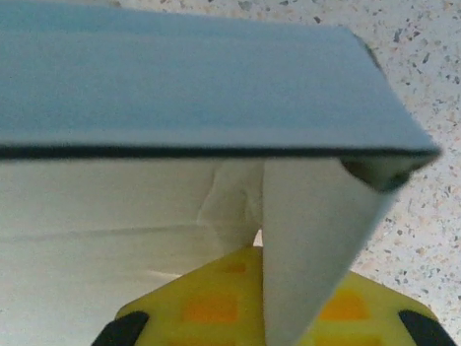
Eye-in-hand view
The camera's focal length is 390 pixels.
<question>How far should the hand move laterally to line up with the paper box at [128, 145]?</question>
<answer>For the paper box at [128, 145]: 0.015 m left.</answer>
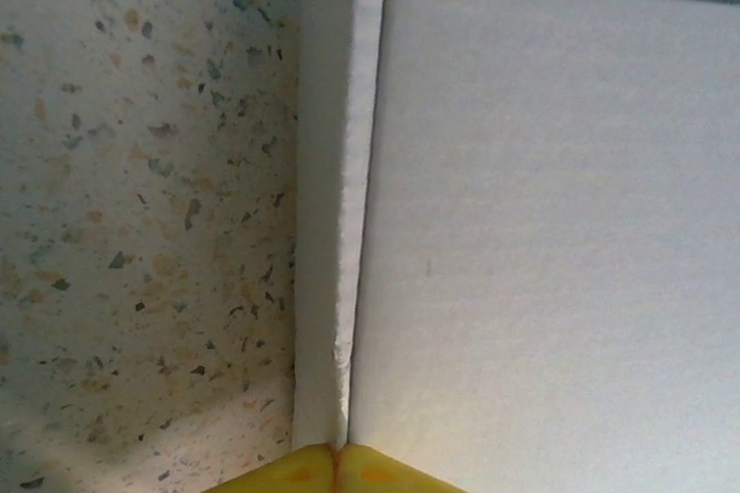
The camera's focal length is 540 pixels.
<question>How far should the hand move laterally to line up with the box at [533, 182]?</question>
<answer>For the box at [533, 182]: 0.034 m right.</answer>
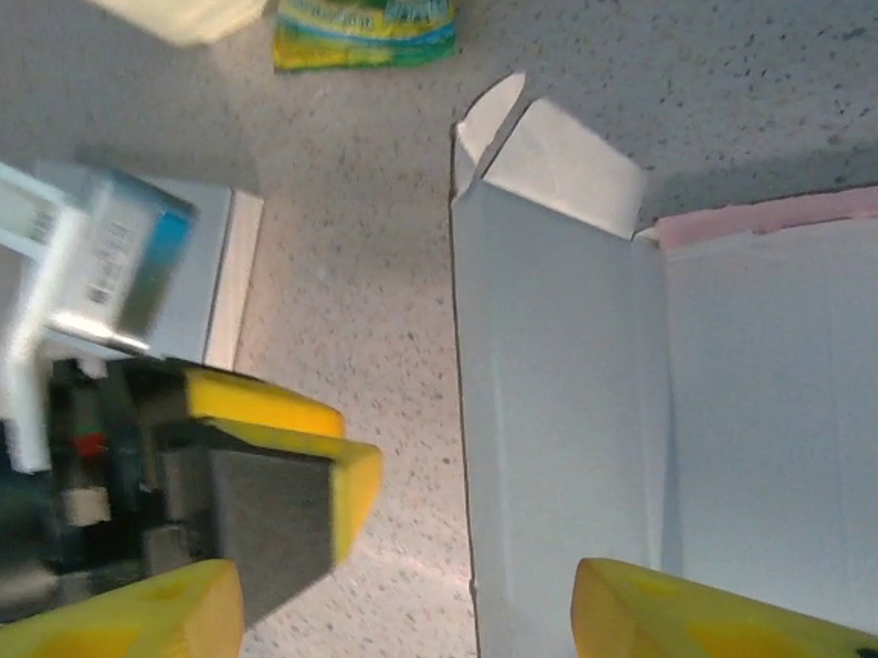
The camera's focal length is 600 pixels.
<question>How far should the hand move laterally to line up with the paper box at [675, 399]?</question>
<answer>For the paper box at [675, 399]: 0.132 m right.</answer>
